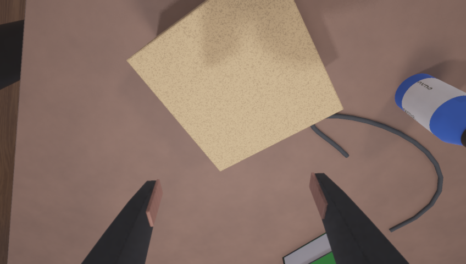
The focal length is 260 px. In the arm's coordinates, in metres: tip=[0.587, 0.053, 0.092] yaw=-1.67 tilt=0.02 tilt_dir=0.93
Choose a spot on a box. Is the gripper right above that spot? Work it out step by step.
Box: at (238, 76)
Where the gripper would land: (234, 92)
Gap right in the picture ~ 0.004 m
Gap up in the picture ~ 0.013 m
Picture right, in the arm's axes = (cos(yaw), sin(yaw)) = (cos(-1.67), sin(-1.67)) = (-0.099, -0.995)
Picture up, in the arm's axes = (-sin(yaw), cos(yaw)) = (0.995, -0.099)
Move = gap right * picture right + gap up * picture up = 0.004 * (-0.099, -0.995) + 0.013 * (0.995, -0.099) = (0.013, -0.005) m
Target = tip + move = (0.587, 0.053) + (0.013, -0.005) = (0.600, 0.048) m
Length of the move = sqrt(0.013**2 + (-0.005)**2) = 0.014 m
Lined up (within 0.02 m)? 0.014 < 0.02, so yes
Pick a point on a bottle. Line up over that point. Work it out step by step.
Bottle: at (434, 106)
Where the gripper would land: (234, 92)
Gap right in the picture ~ 0.186 m
Gap up in the picture ~ -0.033 m
Picture right, in the arm's axes = (cos(yaw), sin(yaw)) = (cos(-1.67), sin(-1.67)) = (-0.099, -0.995)
Picture up, in the arm's axes = (-sin(yaw), cos(yaw)) = (0.995, -0.099)
Move = gap right * picture right + gap up * picture up = 0.186 * (-0.099, -0.995) + (-0.033) * (0.995, -0.099) = (-0.051, -0.182) m
Target = tip + move = (0.587, 0.053) + (-0.051, -0.182) = (0.536, -0.129) m
Length of the move = sqrt((-0.051)**2 + (-0.182)**2) = 0.189 m
Lined up to begin with (within 0.02 m)? 0.189 >= 0.02, so no
